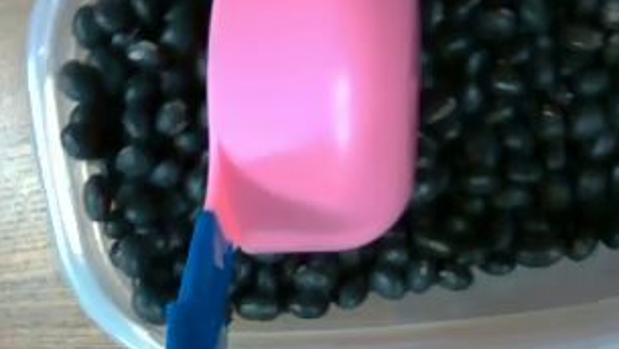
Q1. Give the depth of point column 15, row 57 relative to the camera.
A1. 23.7 centimetres

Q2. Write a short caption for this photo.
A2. A pink scoop rests over a clear container of black beans.

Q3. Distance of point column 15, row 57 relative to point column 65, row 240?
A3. 11.3 centimetres

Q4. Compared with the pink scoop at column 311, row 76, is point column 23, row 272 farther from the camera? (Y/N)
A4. Y

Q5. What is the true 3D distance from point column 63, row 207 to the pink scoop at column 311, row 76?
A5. 7.2 centimetres

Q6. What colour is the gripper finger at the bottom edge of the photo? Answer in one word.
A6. Blue

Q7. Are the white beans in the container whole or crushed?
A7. The beans are black, and whole.

